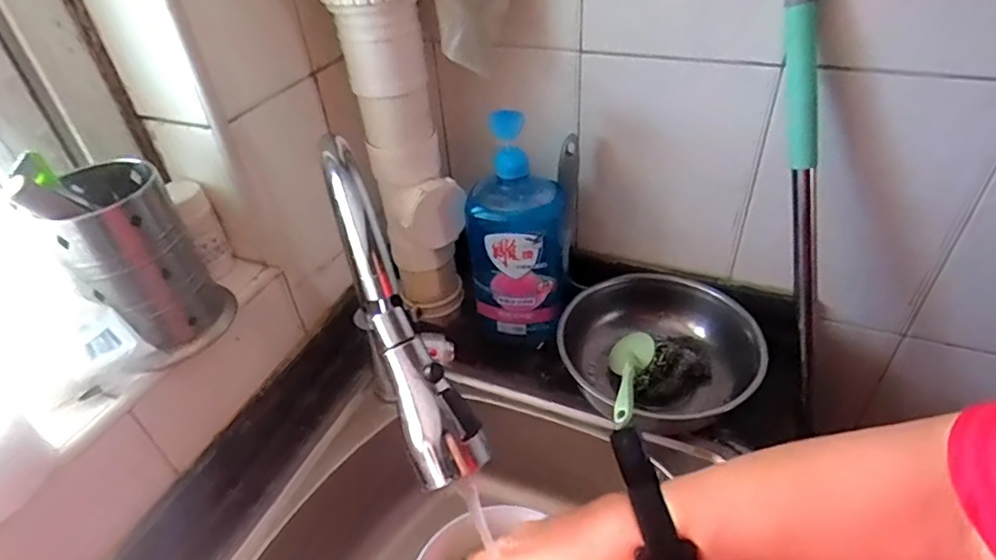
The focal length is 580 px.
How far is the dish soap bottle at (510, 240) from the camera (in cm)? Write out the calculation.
Edge pixels: (517, 110), (515, 343)
Real span across the view ≈ 26.7 cm
Apparent span = sqrt((517 - 515)^2 + (343 - 110)^2) = 233 px
Depth = focal length * real span / apparent span = 580 * 26.7 / 233 = 66.5 cm
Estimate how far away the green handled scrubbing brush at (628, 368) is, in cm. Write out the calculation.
Edge pixels: (649, 334), (616, 427)
Real span across the view ≈ 10.2 cm
Apparent span = sqrt((649 - 616)^2 + (427 - 334)^2) = 99 px
Depth = focal length * real span / apparent span = 580 * 10.2 / 99 = 59.8 cm
